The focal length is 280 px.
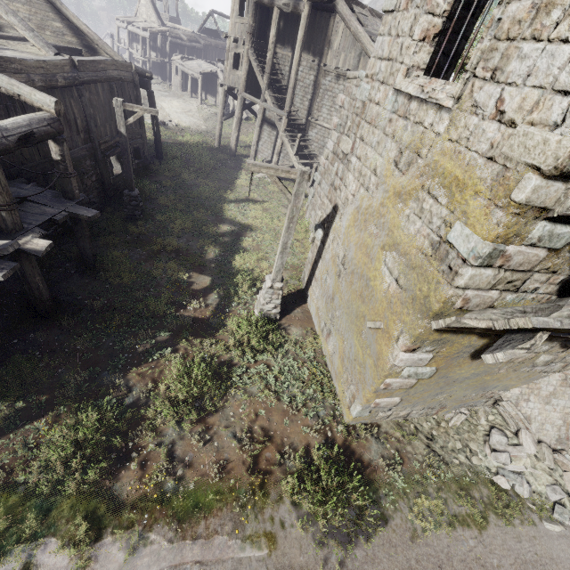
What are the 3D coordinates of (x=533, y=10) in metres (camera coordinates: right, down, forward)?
(3.00, -3.32, 3.44)

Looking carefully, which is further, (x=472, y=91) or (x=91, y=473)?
(x=91, y=473)

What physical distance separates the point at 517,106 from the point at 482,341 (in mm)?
4000

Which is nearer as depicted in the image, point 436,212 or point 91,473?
point 436,212

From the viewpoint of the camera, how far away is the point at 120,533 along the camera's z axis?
5.10m

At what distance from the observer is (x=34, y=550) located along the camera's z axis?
4.68m

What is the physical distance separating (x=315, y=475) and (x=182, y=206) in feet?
44.6

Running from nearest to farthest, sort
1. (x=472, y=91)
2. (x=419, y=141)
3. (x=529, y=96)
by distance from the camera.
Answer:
1. (x=529, y=96)
2. (x=472, y=91)
3. (x=419, y=141)

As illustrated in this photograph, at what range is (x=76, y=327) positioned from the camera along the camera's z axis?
8.52 meters

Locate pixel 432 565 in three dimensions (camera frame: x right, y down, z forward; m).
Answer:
(2.80, 5.31, 5.41)

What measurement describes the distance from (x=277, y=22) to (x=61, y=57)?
1211 cm

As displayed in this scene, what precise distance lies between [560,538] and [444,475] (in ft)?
7.43

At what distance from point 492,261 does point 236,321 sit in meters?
7.72

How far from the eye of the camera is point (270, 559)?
16.8ft

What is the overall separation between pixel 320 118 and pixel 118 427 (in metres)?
19.9

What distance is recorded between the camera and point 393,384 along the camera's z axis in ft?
20.0

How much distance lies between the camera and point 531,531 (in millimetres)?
5965

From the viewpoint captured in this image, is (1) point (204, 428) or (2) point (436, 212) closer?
(2) point (436, 212)

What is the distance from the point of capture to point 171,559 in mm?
4930

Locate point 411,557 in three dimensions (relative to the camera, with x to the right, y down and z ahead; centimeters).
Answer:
(242, 520, 545)

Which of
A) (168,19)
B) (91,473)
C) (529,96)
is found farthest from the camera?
(168,19)

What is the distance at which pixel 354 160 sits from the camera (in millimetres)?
7742

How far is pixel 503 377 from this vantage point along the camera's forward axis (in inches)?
269
